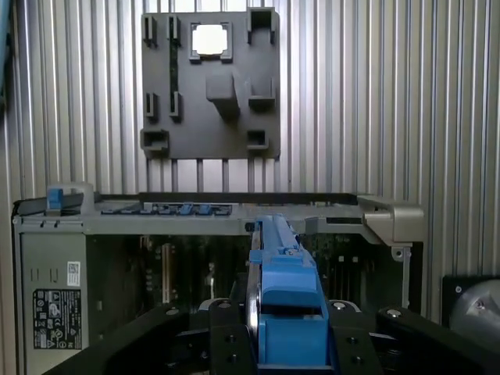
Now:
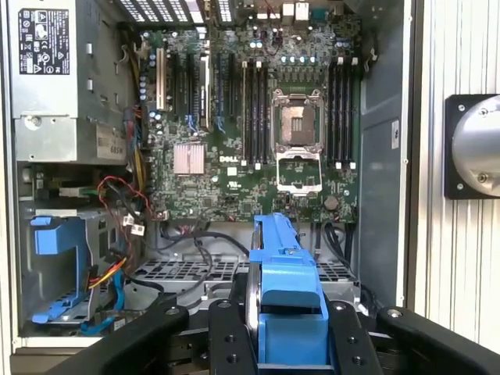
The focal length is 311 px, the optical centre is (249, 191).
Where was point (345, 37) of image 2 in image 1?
hidden
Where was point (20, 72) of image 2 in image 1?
[34, 347]
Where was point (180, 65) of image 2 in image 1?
[185, 256]
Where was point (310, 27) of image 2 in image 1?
hidden
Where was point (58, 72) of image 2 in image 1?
[70, 347]
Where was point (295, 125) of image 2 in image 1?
hidden
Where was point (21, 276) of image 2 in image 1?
out of view
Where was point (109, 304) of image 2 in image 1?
out of view
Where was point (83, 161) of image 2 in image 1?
out of view
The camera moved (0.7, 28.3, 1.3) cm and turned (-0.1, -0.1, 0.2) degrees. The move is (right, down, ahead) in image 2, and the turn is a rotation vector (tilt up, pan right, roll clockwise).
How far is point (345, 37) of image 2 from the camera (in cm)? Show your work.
In image 1: hidden, so can't triangulate
Estimated depth ≈ 44.9 cm
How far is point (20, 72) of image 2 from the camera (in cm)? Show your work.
In image 1: (34, 347)
Lens distortion: small
Corrected for the turn = (34, 347) rotated by (0.1, 0.1, -0.2) degrees = (36, 347)
Disparity in y = 347 − 72 = 275 px
Pixels from centre = 347 − 191 = 156 px
Depth = (focal length × move down − pixels from centre × move ahead) ÷ disparity = (311 × 28.3 − 156 × 1.3) ÷ 275 = (8801.3 − 202.8) ÷ 275 = 8598.5 ÷ 275 = 31.3 cm
